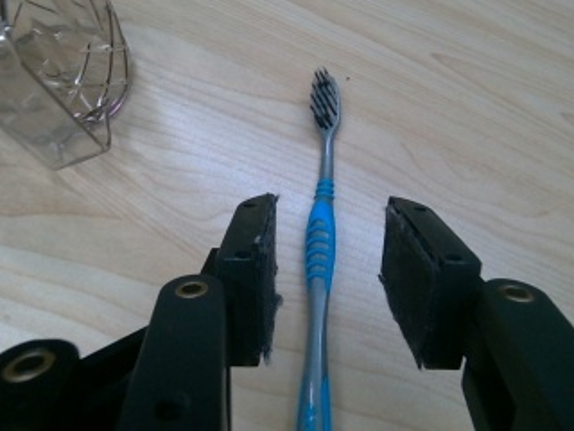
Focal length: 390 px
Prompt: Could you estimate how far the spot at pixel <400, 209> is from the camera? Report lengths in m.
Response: About 0.097 m

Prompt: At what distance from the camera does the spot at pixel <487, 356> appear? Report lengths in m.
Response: About 0.068 m

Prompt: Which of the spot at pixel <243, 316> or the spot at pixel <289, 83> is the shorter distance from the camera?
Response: The spot at pixel <243, 316>

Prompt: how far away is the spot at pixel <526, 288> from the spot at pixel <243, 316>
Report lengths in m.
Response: About 0.055 m

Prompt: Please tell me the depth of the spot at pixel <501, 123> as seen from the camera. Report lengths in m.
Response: About 0.199 m

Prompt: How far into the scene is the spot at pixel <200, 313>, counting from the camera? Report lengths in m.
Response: About 0.066 m

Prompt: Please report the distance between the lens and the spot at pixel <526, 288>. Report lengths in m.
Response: About 0.071 m

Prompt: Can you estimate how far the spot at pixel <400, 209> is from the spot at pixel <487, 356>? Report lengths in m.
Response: About 0.040 m

